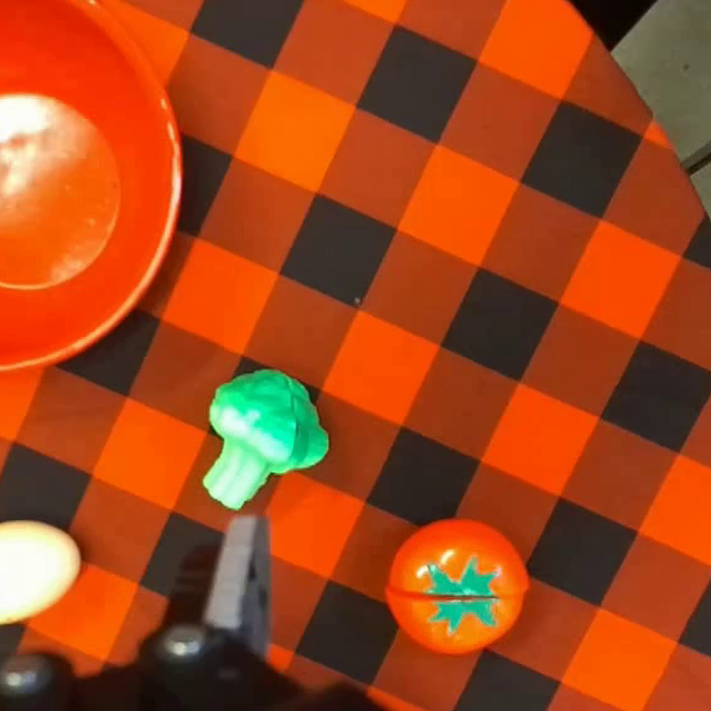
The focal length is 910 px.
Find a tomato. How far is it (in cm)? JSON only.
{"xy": [456, 577], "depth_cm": 39.2}
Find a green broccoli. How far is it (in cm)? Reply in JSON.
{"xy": [263, 413], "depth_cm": 37.7}
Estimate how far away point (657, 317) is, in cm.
41.9
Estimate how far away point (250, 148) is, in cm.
41.7
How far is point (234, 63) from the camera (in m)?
0.415
